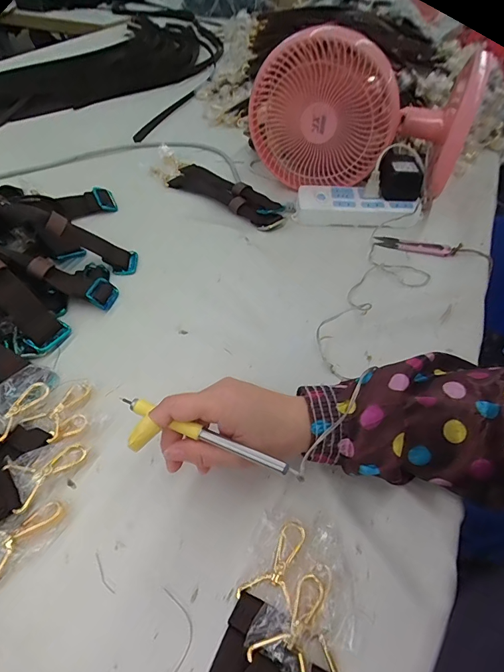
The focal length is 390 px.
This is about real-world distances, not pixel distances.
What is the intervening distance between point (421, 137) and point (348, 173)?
15.3 cm

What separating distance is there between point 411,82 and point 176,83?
58.9 centimetres

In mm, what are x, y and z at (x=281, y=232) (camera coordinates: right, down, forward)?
(44, -156, 575)

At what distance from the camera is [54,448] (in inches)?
13.11

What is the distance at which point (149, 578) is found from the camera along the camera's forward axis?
11.08 inches

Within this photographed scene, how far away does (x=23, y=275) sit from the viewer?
0.433m

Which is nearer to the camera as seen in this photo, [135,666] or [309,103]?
[135,666]

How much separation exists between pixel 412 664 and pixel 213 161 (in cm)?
75.8

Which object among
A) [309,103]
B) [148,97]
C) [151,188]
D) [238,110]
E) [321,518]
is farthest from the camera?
[148,97]

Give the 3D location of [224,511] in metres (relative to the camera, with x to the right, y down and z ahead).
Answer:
(-0.022, 0.141, 0.311)

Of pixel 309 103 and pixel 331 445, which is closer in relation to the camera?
pixel 331 445

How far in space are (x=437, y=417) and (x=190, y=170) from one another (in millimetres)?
593

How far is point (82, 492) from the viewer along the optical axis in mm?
321

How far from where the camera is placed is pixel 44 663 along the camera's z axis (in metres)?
0.249

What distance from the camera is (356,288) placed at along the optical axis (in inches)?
19.42

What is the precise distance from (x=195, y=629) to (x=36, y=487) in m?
0.162

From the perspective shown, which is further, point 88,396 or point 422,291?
point 422,291

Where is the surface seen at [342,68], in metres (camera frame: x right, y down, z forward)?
(0.125, -0.370, 0.530)

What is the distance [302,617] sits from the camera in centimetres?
24.8

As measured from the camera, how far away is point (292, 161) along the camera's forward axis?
2.154 feet

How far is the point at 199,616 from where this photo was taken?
0.266 meters

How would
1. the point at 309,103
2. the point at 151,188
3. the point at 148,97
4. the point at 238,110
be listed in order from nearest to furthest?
1. the point at 309,103
2. the point at 151,188
3. the point at 238,110
4. the point at 148,97

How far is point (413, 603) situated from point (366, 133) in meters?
0.570
